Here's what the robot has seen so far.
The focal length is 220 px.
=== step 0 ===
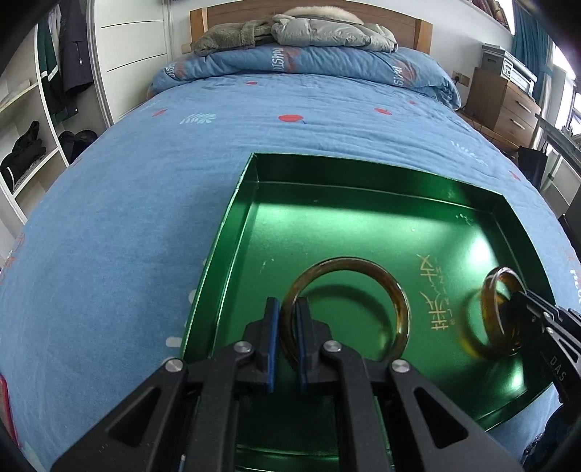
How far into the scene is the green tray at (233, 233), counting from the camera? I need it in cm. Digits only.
15.0
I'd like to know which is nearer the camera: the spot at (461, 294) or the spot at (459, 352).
spot at (459, 352)
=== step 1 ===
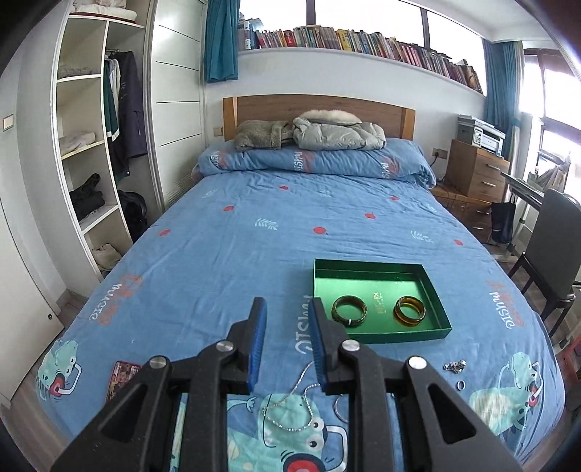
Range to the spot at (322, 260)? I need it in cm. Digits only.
54.6
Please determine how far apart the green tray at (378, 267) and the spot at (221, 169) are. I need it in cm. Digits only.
111.4
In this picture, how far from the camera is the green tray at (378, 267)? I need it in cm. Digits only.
53.8
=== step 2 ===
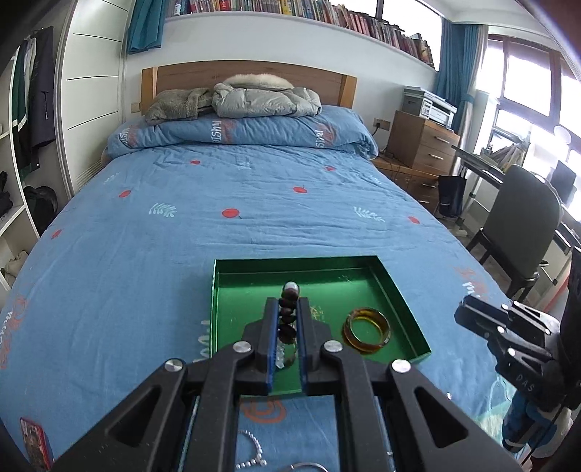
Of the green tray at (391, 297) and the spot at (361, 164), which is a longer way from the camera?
spot at (361, 164)
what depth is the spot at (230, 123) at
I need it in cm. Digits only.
97.2
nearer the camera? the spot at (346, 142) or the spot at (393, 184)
spot at (393, 184)
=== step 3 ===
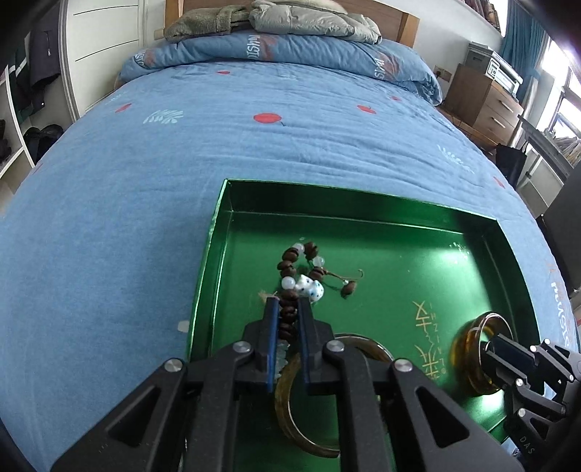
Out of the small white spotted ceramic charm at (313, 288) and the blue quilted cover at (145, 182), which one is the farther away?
blue quilted cover
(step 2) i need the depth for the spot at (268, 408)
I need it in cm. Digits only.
20.8
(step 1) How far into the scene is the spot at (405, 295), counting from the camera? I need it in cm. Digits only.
47.5
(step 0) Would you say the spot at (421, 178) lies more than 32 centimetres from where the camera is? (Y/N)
N
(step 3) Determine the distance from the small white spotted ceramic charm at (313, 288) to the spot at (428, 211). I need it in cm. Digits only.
13.4
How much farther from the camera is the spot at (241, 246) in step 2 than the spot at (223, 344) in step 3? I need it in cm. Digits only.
31.2
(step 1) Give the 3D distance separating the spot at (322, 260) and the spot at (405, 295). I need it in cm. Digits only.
22.8
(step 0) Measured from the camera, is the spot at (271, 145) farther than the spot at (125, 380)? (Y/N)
Y
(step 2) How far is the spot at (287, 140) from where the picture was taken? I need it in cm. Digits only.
107.1
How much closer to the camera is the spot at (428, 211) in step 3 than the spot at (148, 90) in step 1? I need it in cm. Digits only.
72.3
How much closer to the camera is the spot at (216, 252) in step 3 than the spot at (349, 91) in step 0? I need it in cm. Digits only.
39.0
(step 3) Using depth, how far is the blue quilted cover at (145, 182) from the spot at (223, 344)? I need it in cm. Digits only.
18.2
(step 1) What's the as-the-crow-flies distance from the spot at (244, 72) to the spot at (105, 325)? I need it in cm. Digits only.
188.9
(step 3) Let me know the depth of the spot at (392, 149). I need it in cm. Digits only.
29.2
